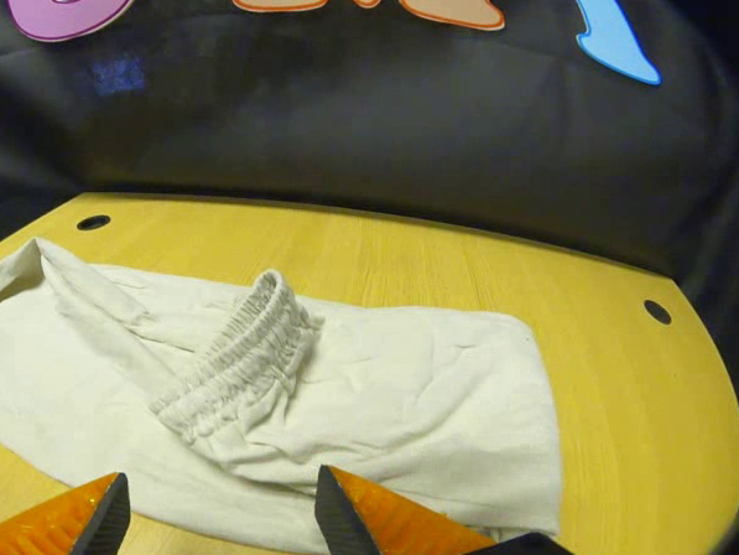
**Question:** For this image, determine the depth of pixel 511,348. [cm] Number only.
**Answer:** 31.4

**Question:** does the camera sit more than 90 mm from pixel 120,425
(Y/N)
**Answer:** Y

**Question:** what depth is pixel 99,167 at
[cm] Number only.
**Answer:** 52.2

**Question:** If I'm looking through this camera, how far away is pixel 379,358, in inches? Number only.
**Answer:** 11.1

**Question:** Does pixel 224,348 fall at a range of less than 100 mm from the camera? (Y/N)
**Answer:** N

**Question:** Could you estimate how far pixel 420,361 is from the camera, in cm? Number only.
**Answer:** 28.3

